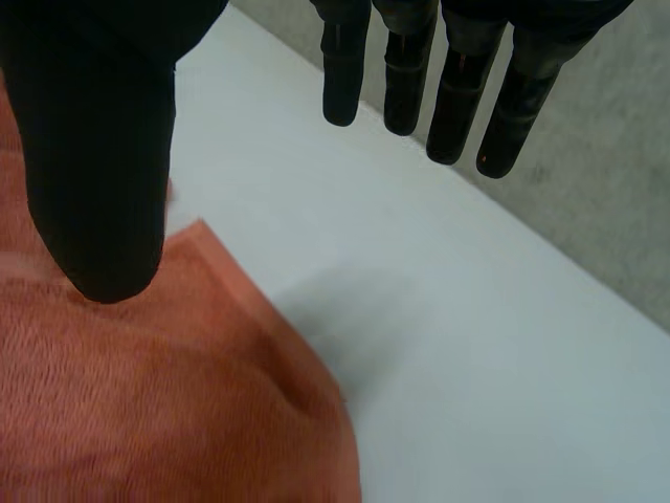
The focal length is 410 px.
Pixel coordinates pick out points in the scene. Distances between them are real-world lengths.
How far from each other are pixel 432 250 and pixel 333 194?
0.444ft

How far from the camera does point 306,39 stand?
2.561ft

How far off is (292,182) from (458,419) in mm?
297

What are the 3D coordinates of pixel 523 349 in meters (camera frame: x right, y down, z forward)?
(0.198, 0.104, 0.421)

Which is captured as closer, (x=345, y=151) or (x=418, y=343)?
(x=418, y=343)

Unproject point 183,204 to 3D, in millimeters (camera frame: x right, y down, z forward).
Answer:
(-141, -41, 393)

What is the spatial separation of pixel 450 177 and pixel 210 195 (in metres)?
0.40

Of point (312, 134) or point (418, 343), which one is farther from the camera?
point (312, 134)

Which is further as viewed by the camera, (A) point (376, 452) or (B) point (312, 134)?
(B) point (312, 134)

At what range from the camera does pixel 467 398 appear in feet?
1.16

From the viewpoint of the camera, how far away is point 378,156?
0.60m

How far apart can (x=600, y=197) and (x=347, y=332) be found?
451 mm

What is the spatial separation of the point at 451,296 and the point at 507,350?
3.00 inches

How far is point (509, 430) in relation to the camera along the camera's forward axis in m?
0.34

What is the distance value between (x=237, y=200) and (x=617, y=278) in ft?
1.81

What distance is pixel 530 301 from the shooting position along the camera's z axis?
1.619 ft

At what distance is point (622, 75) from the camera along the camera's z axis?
52.5 centimetres

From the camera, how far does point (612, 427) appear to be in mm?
379

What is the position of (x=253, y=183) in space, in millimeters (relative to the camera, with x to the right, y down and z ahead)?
(-84, -70, 448)

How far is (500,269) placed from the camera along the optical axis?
0.52m

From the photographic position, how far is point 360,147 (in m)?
0.60
